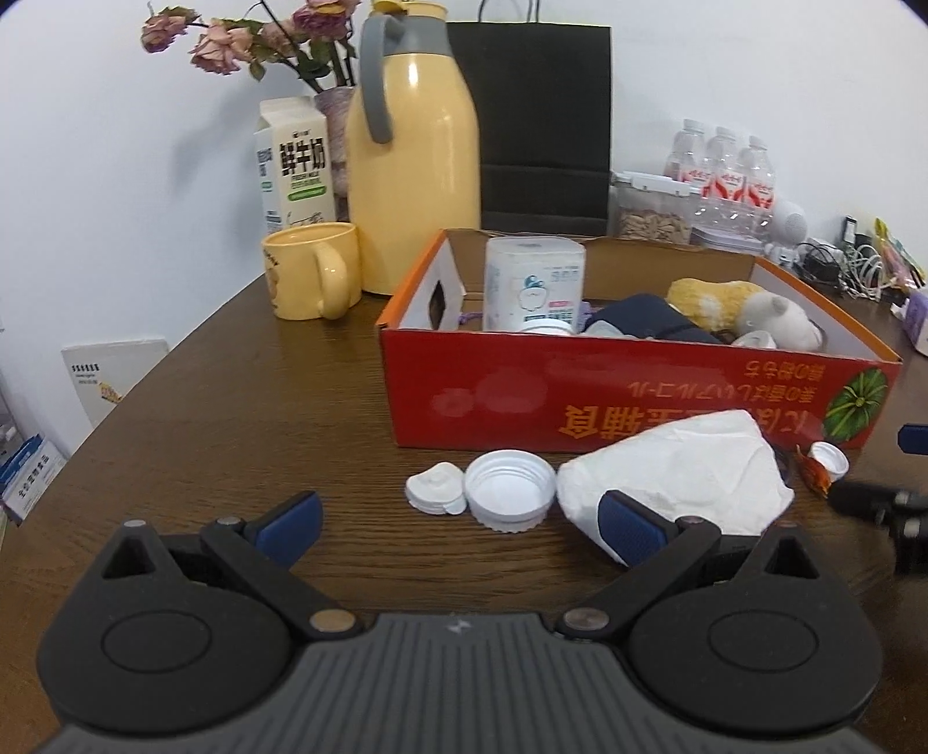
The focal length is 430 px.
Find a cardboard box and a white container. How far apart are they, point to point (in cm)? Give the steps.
Cardboard box: pixel (462, 388), depth ≈ 20.5 cm
White container: pixel (533, 276), depth ≈ 26.5 cm
Gap across the image ≈ 8.4 cm
Depth gap = 26.5 − 20.5 = 6.0 cm
Distance = √(gap across the image² + depth gap²) = √(8.4² + 6.0²) = 10.3 cm
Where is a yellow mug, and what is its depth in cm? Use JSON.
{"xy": [311, 263], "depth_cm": 35.8}
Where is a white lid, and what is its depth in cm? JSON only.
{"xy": [642, 181], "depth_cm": 46.1}
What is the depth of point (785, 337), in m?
0.238
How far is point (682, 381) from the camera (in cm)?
19.1
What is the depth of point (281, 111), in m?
0.406
